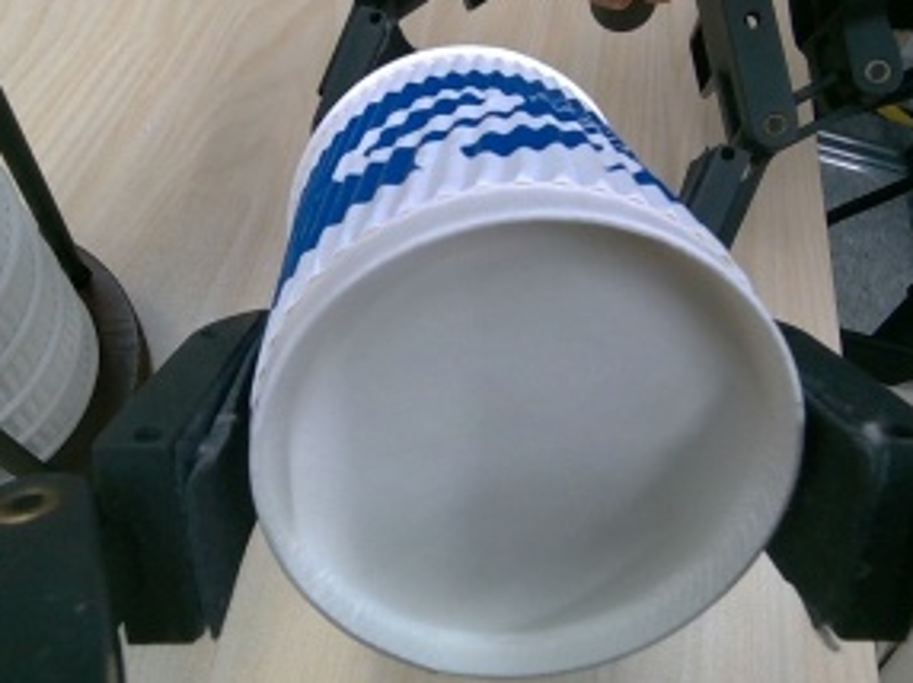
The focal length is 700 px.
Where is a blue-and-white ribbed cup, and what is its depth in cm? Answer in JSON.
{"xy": [525, 400], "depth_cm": 7.3}
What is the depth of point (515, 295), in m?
0.069
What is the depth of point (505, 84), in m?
0.090
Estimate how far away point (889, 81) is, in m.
0.145
